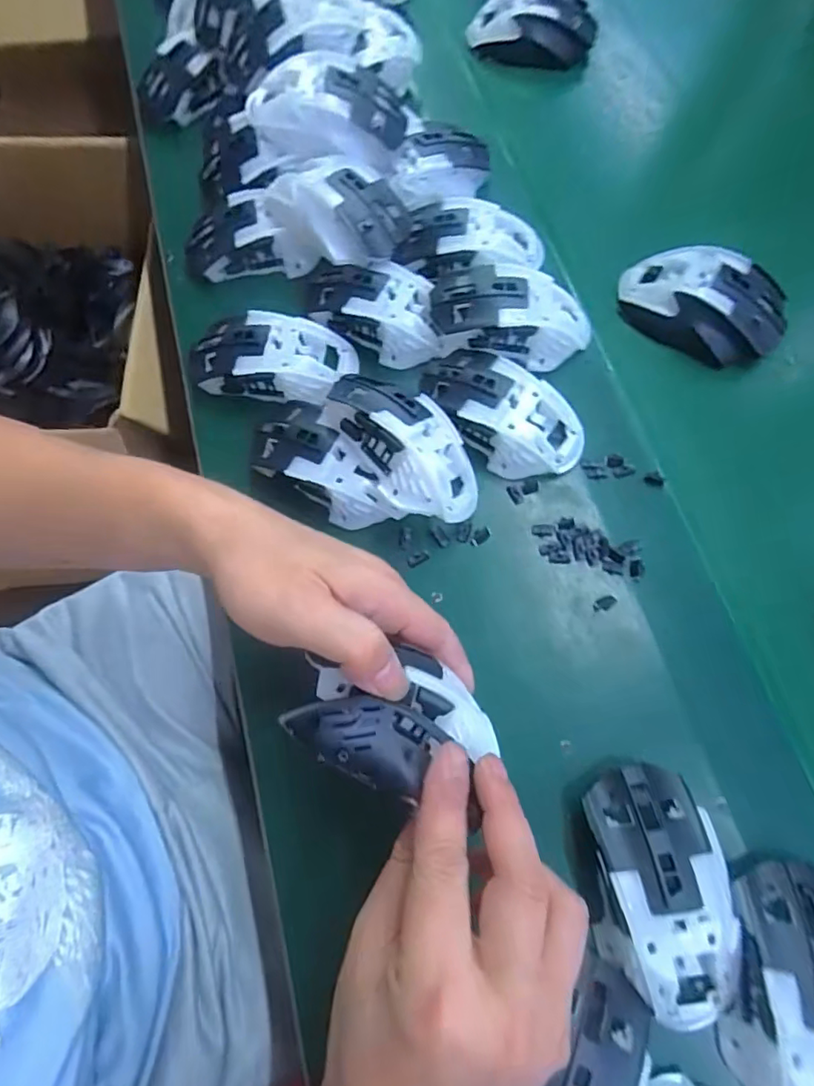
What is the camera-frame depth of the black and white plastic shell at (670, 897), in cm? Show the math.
Edge pixels: (630, 761), (690, 1032)
True size parallel to the image plane ≈ 13.9 cm
Size in pixels = √((690 − 630)² + (1032 − 761)²) = 278 px
Focal length ≈ 550 px
Depth = focal length × true size ÷ size in pixels = 550 × 13.9 ÷ 278 = 27.5 cm
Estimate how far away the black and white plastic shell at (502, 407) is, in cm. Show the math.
Edge pixels: (456, 352), (561, 475)
True size parallel to the image plane ≈ 10.8 cm
Size in pixels = √((561 − 456)² + (475 − 352)²) = 162 px
Depth = focal length × true size ÷ size in pixels = 550 × 10.8 ÷ 162 = 36.7 cm
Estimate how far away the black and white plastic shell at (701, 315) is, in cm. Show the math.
Edge pixels: (616, 304), (786, 304)
True size parallel to the image plane ≈ 12.3 cm
Size in pixels = 786 − 616 = 170 px
Depth = focal length × true size ÷ size in pixels = 550 × 12.3 ÷ 170 = 39.8 cm
